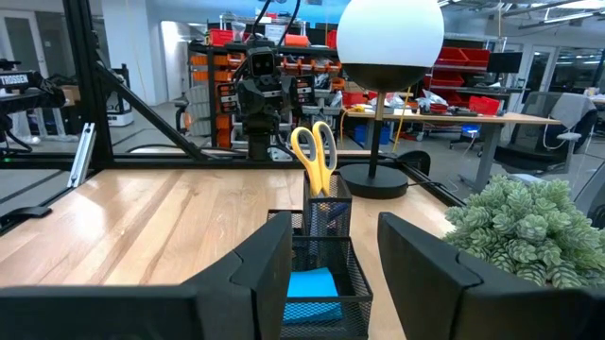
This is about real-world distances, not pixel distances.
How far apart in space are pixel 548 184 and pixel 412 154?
0.501m

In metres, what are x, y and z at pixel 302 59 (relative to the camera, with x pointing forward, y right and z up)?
(2.213, -0.012, 0.827)

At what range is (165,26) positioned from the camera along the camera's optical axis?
5.018 metres

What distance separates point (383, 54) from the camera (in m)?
0.515

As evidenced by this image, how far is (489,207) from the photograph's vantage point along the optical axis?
30.4 centimetres

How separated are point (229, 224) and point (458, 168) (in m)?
3.505

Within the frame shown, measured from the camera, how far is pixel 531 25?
4.598 m

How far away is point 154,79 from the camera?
514.9 centimetres

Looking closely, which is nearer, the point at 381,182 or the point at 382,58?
the point at 382,58

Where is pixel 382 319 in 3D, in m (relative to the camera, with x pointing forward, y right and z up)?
(0.309, 0.081, -0.151)

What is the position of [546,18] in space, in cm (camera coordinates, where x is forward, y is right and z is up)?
(465.4, 376.4, 238.7)

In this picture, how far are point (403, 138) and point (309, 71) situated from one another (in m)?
2.919

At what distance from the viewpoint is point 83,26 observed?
610mm

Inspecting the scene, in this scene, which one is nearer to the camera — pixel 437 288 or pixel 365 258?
pixel 437 288

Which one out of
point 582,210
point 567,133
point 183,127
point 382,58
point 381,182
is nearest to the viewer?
point 382,58

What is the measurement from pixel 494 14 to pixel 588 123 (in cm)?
327.2

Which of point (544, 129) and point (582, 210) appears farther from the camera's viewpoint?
point (544, 129)

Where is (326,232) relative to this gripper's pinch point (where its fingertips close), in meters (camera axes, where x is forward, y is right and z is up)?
(0.262, 0.017, -0.055)

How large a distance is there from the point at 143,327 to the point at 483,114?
9.536 feet

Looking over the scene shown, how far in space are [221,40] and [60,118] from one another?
3.047 metres

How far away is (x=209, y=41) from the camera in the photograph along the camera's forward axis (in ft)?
7.991

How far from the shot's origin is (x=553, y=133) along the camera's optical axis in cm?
255.1

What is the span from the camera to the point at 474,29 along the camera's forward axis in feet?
16.275

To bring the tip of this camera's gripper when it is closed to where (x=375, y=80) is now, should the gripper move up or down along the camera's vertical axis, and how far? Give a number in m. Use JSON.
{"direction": "up", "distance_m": 0.187}

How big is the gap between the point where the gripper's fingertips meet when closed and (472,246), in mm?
244

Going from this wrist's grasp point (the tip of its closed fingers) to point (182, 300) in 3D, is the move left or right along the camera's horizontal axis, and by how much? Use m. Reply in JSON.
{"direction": "left", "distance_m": 0.024}

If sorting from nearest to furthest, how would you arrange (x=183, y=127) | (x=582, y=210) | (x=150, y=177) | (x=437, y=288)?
1. (x=437, y=288)
2. (x=150, y=177)
3. (x=582, y=210)
4. (x=183, y=127)
